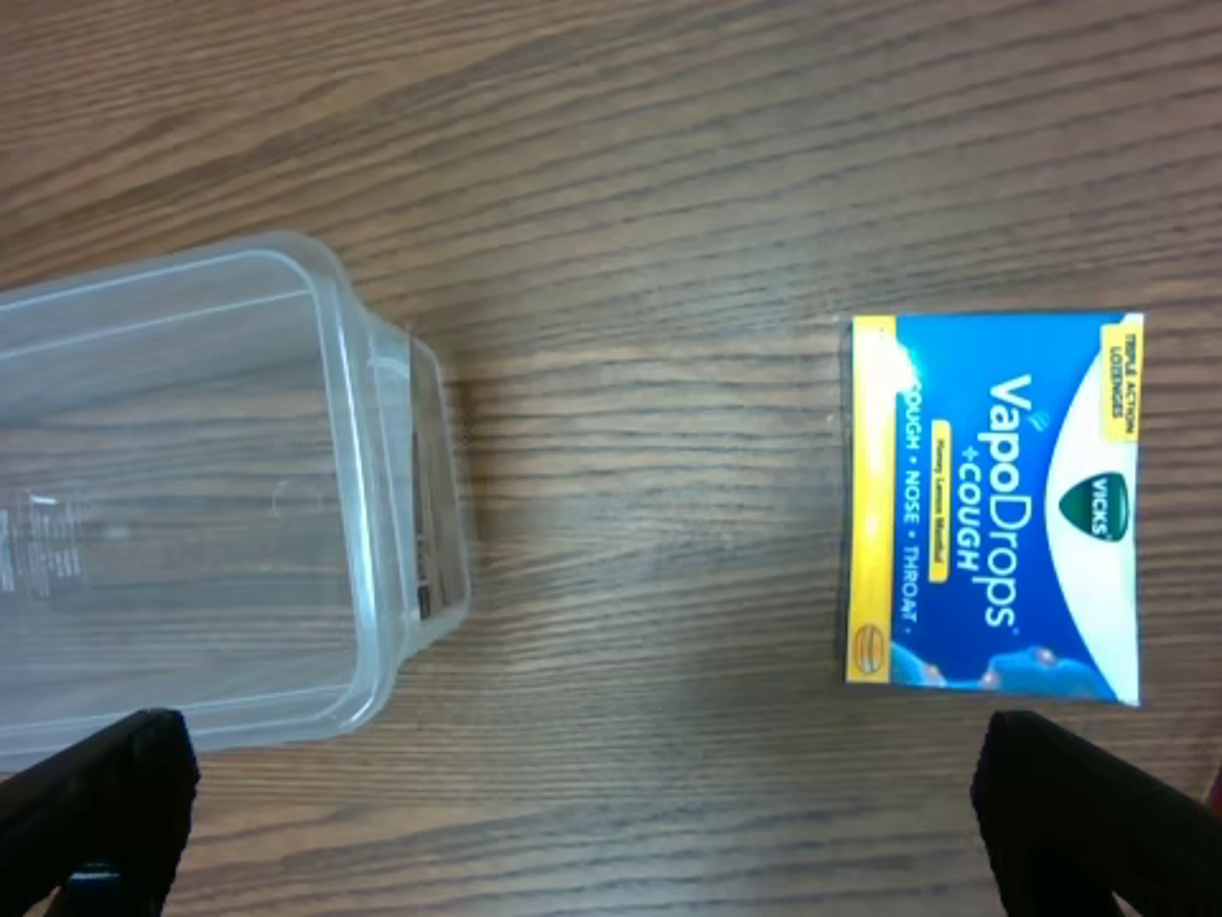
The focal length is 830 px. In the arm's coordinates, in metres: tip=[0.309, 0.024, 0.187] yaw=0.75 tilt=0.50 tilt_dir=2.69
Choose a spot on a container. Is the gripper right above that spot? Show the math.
Container: pixel (164, 421)
Going straight down, the gripper lands at: (685, 572)
Gap right in the image ≈ -0.213 m
Gap up in the image ≈ 0.056 m
Image right, in the arm's axes = (cos(yaw), sin(yaw)) = (cos(0.75), sin(0.75)) = (0.732, 0.682)
Image up, in the arm's axes = (-sin(yaw), cos(yaw)) = (-0.682, 0.732)
Move = gap right × image right + gap up × image up = -0.213 × (0.732, 0.682) + 0.056 × (-0.682, 0.732) = (-0.194, -0.104) m
Goal = tip + move = (0.309, 0.024) + (-0.194, -0.104) = (0.115, -0.080) m
Length of the move = √((-0.194)² + (-0.104)²) = 0.220 m
Lined up (within 0.02 m)? 0.220 ≥ 0.02, so no
